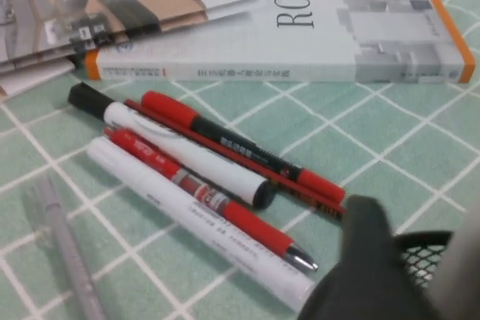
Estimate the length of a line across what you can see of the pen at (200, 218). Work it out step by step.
True span ≈ 1.4 cm
Opposite edges: (191, 232), (208, 208)
Apparent span = sqrt((208 - 191)^2 + (232 - 208)^2) = 29 px
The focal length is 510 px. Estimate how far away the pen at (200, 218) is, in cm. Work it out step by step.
Depth = focal length * true span / apparent span = 510 * 1.4 / 29 = 24.6 cm
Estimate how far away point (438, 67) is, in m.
0.360
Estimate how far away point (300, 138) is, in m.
0.318
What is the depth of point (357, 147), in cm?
31.4
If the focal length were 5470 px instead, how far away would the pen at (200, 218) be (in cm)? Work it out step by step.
Depth = focal length * true span / apparent span = 5470 * 1.4 / 29 = 264.1 cm
